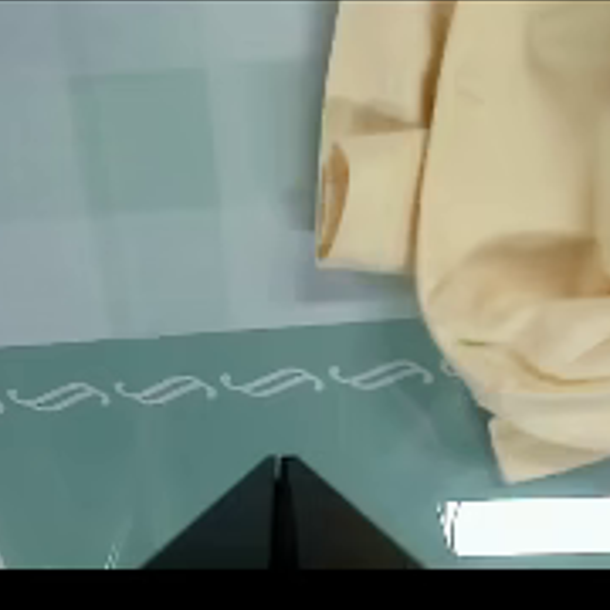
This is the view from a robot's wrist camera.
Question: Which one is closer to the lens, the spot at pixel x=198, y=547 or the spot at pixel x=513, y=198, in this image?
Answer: the spot at pixel x=198, y=547

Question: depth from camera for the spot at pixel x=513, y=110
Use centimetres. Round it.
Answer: about 26 centimetres

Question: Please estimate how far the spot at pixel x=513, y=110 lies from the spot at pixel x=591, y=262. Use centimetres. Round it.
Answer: about 6 centimetres

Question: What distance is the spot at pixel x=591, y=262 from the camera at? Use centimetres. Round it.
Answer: about 27 centimetres

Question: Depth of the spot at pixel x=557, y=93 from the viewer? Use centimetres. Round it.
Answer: about 26 centimetres

